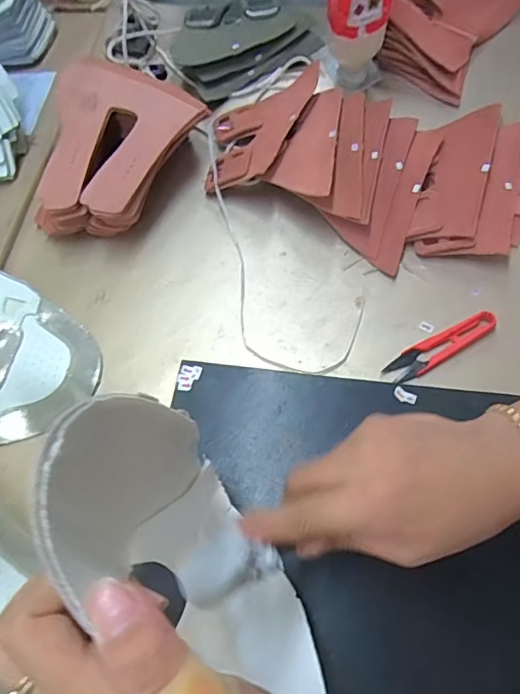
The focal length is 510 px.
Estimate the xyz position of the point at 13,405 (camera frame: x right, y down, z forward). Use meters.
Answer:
(-0.203, 0.048, 0.417)

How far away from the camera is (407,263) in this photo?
455 millimetres

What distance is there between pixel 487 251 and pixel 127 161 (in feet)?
1.098

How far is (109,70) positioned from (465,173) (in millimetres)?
363

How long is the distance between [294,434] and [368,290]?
0.507 ft

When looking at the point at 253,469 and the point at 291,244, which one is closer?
the point at 253,469

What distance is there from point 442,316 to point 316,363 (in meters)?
0.117

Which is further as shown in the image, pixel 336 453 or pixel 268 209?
pixel 268 209

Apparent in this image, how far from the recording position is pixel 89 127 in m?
0.471

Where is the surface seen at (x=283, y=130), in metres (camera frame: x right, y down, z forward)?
(0.024, -0.213, 0.498)

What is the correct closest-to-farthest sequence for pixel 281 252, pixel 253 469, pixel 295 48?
pixel 253 469 < pixel 281 252 < pixel 295 48

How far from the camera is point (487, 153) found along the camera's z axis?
474 millimetres

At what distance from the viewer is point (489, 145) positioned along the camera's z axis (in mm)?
477

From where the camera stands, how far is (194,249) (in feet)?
1.605

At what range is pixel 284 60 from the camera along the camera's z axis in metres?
0.573

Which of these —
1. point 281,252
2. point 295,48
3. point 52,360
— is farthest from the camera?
point 295,48

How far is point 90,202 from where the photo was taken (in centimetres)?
45.6

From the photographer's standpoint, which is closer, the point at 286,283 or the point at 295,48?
the point at 286,283

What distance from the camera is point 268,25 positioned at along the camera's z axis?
565 millimetres

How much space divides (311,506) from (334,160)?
1.094ft

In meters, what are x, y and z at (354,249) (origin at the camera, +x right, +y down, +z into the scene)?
(0.087, -0.090, 0.469)

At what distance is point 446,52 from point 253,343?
421 millimetres

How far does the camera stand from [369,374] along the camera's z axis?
0.416 m
